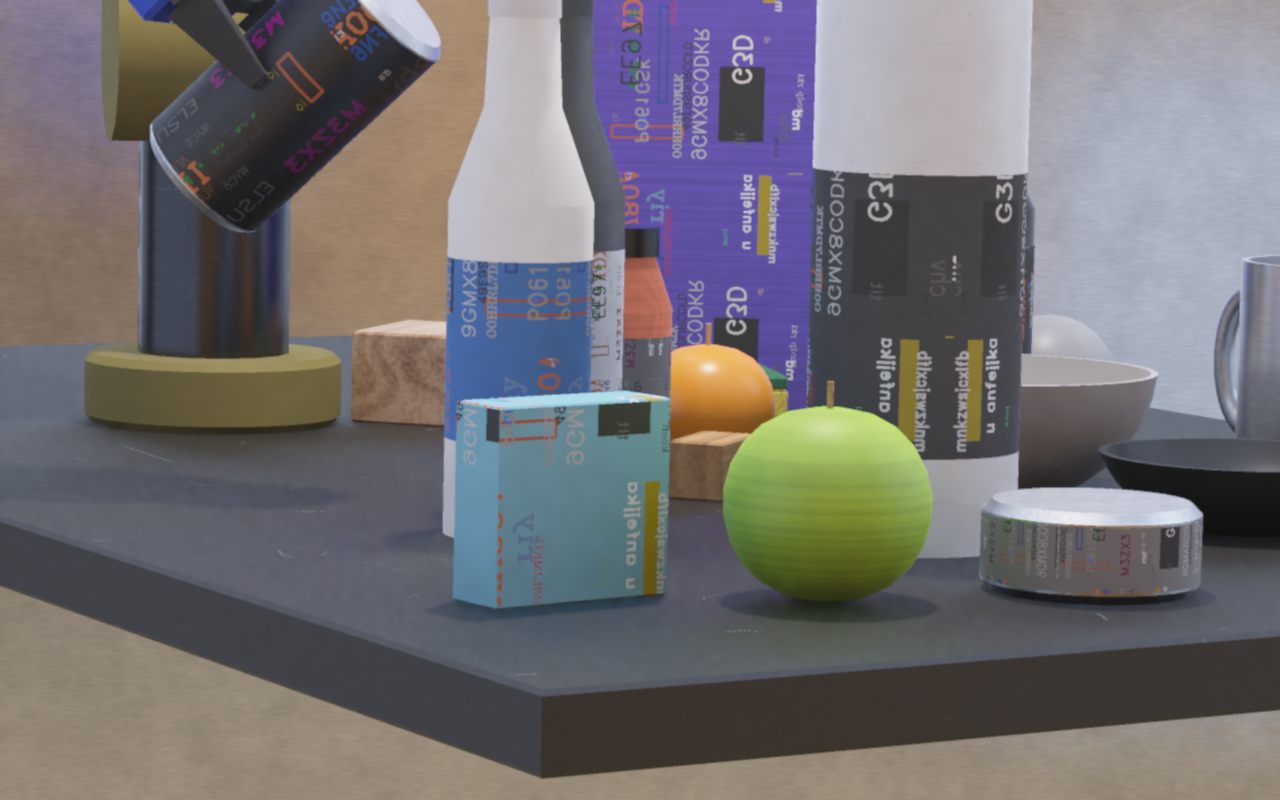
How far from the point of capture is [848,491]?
62.66 inches

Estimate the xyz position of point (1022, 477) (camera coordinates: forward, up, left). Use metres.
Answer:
(1.916, -0.034, -0.170)

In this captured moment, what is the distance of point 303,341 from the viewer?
262.5 centimetres

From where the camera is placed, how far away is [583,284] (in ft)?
5.814

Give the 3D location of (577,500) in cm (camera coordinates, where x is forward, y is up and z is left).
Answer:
(160.7, -3.7, 2.3)

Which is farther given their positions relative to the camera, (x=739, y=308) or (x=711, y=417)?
(x=739, y=308)

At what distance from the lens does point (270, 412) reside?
213.3cm

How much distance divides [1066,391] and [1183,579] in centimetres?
26.0

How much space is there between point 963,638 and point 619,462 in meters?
0.154

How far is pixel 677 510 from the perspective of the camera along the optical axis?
6.172 feet

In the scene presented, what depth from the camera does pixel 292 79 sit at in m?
1.863

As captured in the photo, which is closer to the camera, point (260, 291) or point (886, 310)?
point (886, 310)

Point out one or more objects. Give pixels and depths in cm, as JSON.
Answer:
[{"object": "box", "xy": [561, 499], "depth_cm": 160.3}, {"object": "bottle", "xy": [518, 234], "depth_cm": 175.4}]

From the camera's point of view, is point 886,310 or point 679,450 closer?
point 886,310

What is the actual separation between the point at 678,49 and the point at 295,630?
2.202 ft

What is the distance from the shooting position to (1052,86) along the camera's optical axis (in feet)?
14.668

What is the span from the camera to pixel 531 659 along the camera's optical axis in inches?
58.39

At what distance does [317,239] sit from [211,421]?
2229 mm
